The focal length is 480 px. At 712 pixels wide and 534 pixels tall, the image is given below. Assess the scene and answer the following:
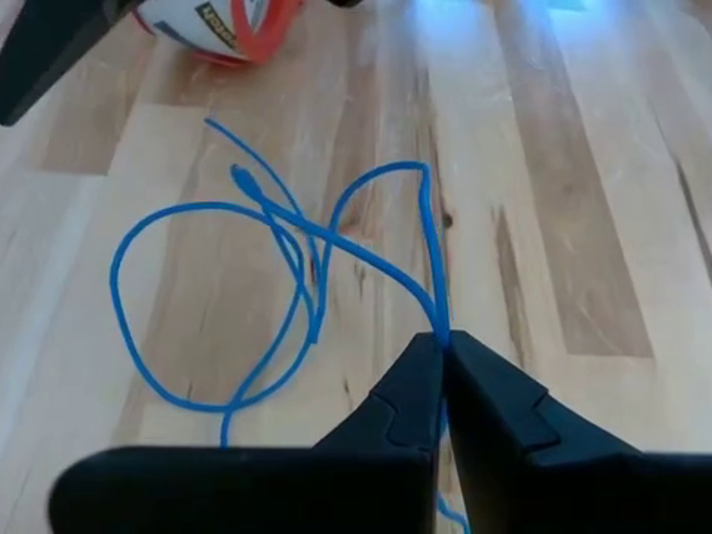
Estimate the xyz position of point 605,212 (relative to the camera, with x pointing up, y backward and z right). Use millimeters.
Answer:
(30, -257, 138)

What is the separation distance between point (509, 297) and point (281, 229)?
0.373 feet

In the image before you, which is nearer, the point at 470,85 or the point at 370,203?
the point at 370,203

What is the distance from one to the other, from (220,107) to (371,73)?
0.310 ft

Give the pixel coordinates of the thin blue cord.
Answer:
[278,260]

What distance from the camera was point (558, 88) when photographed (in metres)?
0.31

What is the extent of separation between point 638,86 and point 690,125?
0.142 feet

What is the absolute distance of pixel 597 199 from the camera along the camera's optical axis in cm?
26.1

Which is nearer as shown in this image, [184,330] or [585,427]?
[585,427]

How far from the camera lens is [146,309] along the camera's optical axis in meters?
0.21

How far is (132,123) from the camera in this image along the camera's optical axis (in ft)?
0.85

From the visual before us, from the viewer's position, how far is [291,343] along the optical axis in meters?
0.20

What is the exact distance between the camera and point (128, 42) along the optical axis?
29.1 cm

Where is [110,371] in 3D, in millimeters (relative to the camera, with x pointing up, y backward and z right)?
(-41, -192, -96)

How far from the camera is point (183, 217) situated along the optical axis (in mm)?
231

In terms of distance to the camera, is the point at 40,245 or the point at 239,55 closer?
the point at 40,245

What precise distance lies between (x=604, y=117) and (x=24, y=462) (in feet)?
1.13

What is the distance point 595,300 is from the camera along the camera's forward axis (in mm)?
227
